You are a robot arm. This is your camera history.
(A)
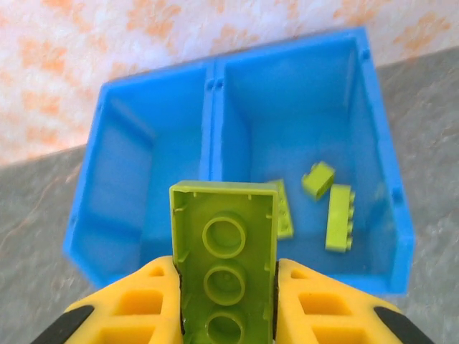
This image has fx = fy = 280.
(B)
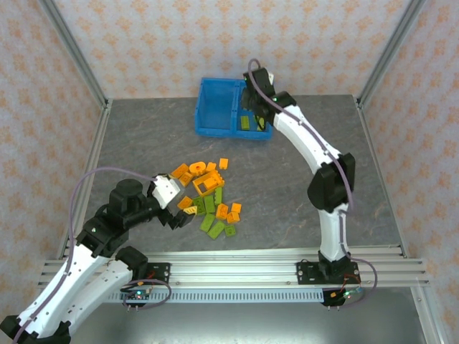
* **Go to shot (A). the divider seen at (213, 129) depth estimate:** 10.9 inches
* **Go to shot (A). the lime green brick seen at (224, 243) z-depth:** 3.2 inches
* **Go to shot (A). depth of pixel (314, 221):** 12.4 inches
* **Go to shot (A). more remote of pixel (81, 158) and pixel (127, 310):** pixel (81, 158)
